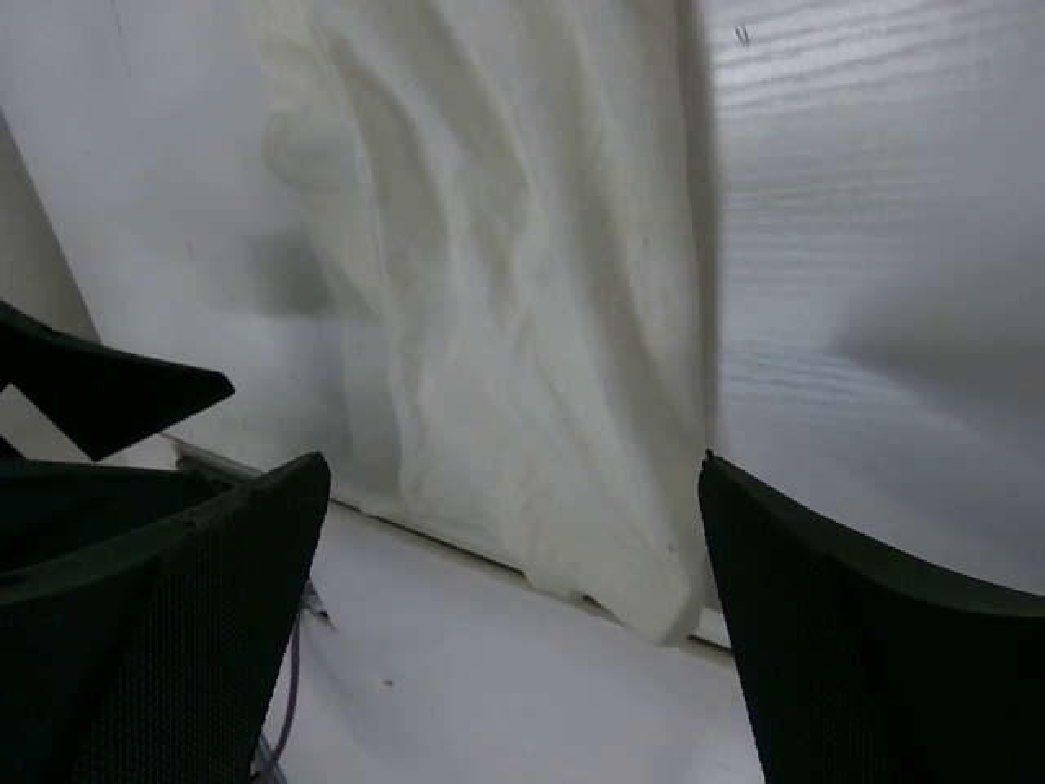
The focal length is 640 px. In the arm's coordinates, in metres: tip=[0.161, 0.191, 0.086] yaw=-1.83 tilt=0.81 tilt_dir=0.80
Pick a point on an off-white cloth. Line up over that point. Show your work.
Off-white cloth: pixel (480, 154)
Spot straight below the gripper: (676, 367)
Offset right in the picture: about -0.082 m
Offset up in the picture: about 0.053 m
Picture right, in the arm's axes = (cos(yaw), sin(yaw)) = (cos(-1.83), sin(-1.83)) = (-0.256, -0.967)
Picture up, in the arm's axes = (-sin(yaw), cos(yaw)) = (0.967, -0.256)
Move = offset right * picture right + offset up * picture up = -0.082 * (-0.256, -0.967) + 0.053 * (0.967, -0.256) = (0.072, 0.066) m
Goal = tip + move = (0.161, 0.191) + (0.072, 0.066) = (0.233, 0.257) m
Length of the move = sqrt(0.072^2 + 0.066^2) = 0.098 m
Already lined up (within 0.02 m)? 0.098 >= 0.02, so no
